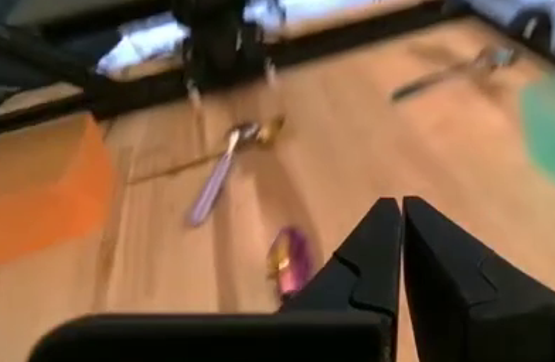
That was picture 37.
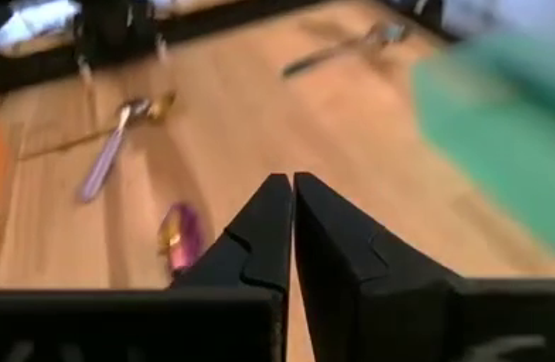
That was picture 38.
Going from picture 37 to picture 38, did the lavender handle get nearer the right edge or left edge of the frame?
Left edge
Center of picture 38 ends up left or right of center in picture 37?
Right
